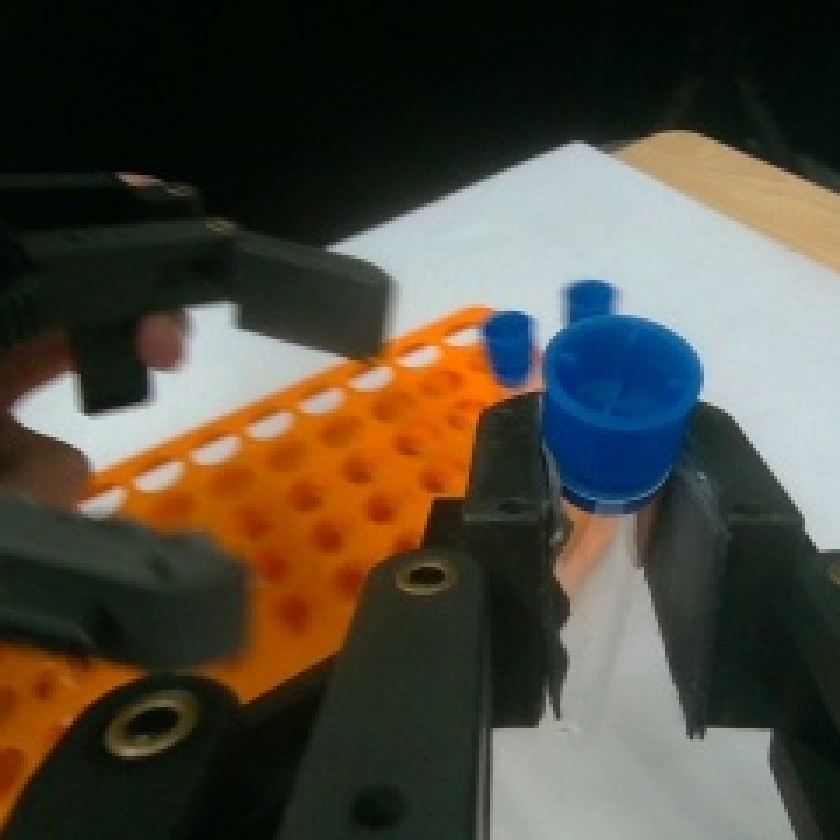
For the blue cap at column 624, row 376 versus the orange rack at column 306, row 481, closer to the camera is the blue cap.
Edge to edge, the blue cap at column 624, row 376 spans 1.3 cm.
The longest measurement of the blue cap at column 624, row 376 is around 2.0 cm.
As the crow flies, the orange rack at column 306, row 481 to the blue cap at column 624, row 376 is 22.8 cm.
